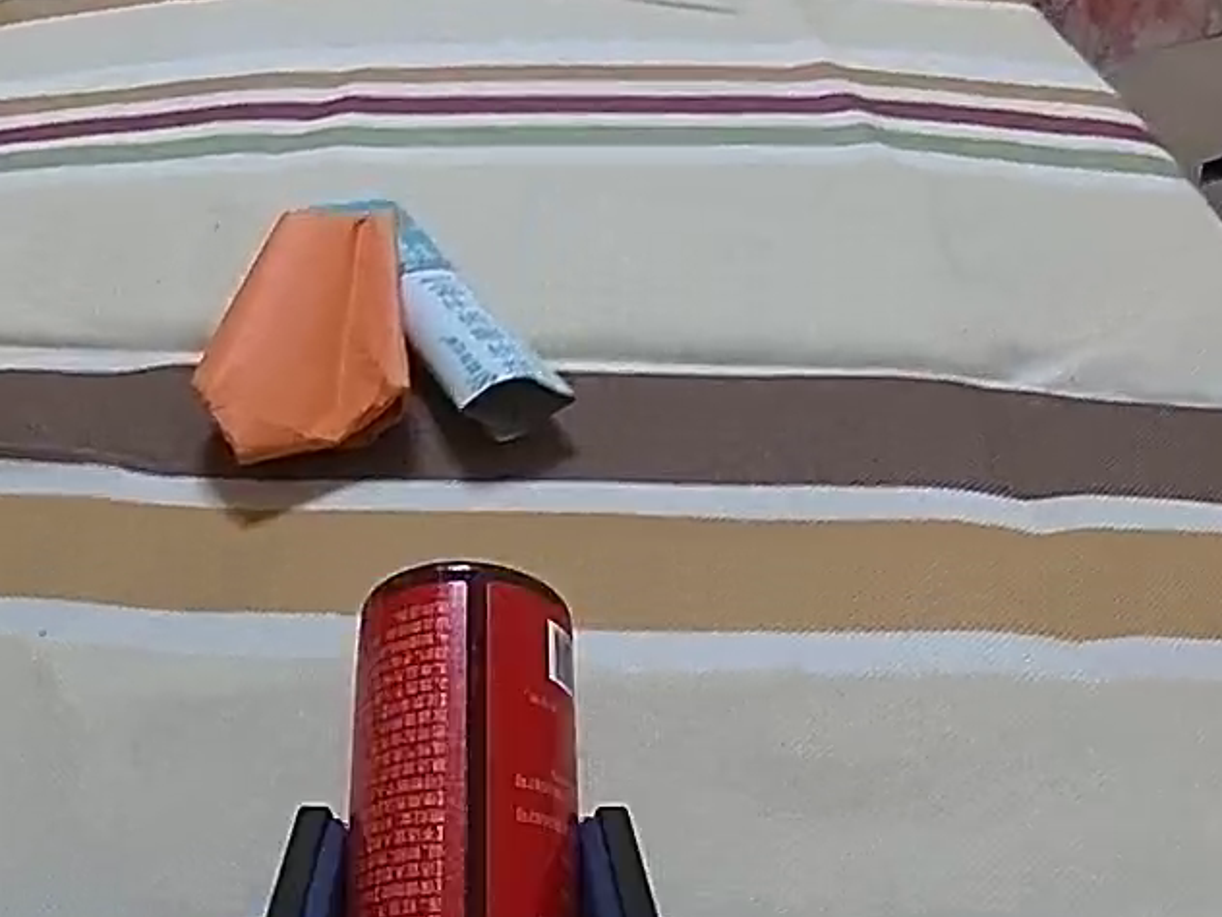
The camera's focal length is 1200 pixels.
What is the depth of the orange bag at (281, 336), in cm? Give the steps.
Physical span ≈ 3.4 cm
Edge pixels: (209, 343), (402, 325)
Apparent span = √((402 - 209)² + (343 - 325)²) = 194 px
Distance from the camera = focal length · physical span / apparent span = 1200 · 3.4 / 194 = 21.0 cm
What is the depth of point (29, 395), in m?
0.23
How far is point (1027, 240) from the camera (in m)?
0.25
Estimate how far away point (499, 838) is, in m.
0.11
